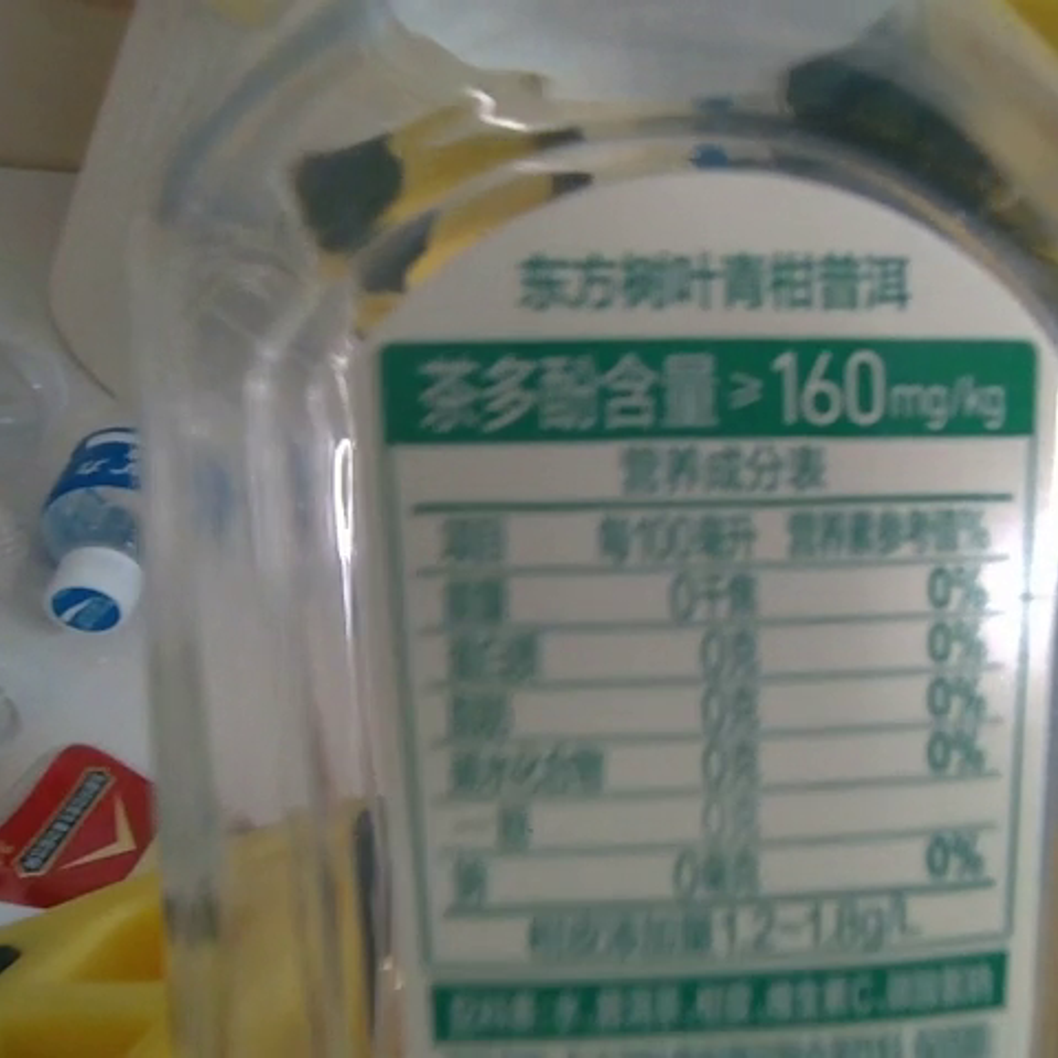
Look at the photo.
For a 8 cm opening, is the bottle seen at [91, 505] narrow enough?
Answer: Yes
